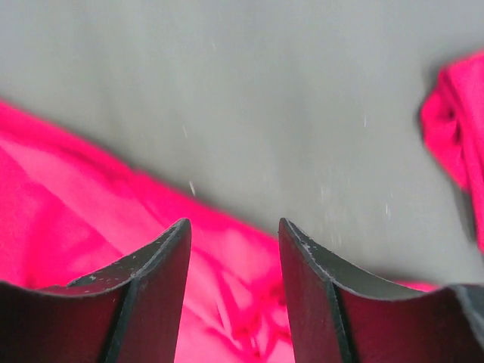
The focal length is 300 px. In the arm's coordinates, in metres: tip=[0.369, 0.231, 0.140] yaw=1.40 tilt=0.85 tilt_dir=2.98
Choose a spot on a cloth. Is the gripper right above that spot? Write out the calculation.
Cloth: at (452, 110)
Spot straight below the gripper: (236, 203)
Gap right in the image ≈ 0.186 m
Gap up in the image ≈ 0.084 m
Image right, in the arm's axes = (cos(yaw), sin(yaw)) = (cos(1.40), sin(1.40)) = (0.170, 0.985)
Image up, in the arm's axes = (-sin(yaw), cos(yaw)) = (-0.985, 0.170)
Move = gap right × image right + gap up × image up = 0.186 × (0.170, 0.985) + 0.084 × (-0.985, 0.170) = (-0.051, 0.197) m
New position = tip + move = (0.369, 0.231) + (-0.051, 0.197) = (0.318, 0.428) m
Distance to move = √((-0.051)² + 0.197²) = 0.203 m
Lined up (within 0.02 m)? 0.203 ≥ 0.02, so no
